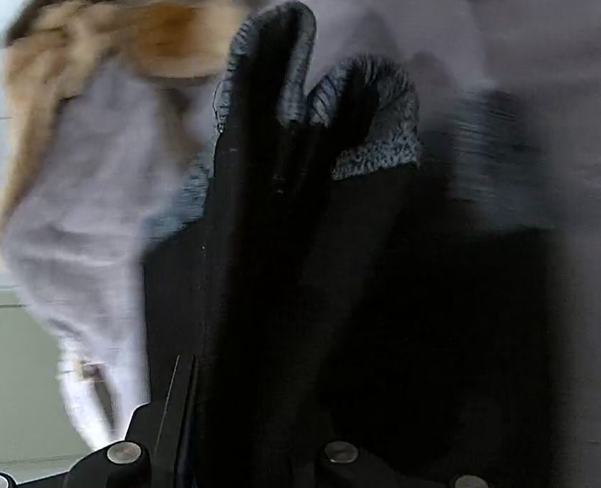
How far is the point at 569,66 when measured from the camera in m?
0.13

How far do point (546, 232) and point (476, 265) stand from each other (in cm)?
3.1

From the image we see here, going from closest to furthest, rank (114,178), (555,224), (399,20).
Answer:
(555,224) → (399,20) → (114,178)

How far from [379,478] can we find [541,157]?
0.433 feet

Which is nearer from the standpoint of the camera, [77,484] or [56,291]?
[77,484]

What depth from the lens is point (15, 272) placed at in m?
0.52

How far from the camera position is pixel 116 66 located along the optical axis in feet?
1.48

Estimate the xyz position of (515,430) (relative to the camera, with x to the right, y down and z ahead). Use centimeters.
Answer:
(8.2, 6.7, 13.7)

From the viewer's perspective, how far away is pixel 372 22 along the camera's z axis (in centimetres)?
19.5

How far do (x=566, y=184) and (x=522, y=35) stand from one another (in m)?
0.06

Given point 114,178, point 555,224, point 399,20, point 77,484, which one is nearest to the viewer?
point 77,484

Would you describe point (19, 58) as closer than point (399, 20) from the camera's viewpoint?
No

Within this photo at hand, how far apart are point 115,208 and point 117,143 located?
7.7cm

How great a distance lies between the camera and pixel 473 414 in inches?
5.86

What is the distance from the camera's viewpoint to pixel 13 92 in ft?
1.51

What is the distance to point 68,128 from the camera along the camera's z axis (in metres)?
0.48

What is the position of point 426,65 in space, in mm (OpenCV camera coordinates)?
(61, -82, 185)

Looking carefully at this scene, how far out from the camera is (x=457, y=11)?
164 millimetres

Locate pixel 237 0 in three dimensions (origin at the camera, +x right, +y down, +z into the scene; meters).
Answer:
(-0.038, -0.169, 0.265)

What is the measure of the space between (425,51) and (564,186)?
0.09m

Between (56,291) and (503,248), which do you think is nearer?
(503,248)

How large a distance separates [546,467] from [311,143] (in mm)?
140

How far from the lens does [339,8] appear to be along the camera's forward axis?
0.20 metres
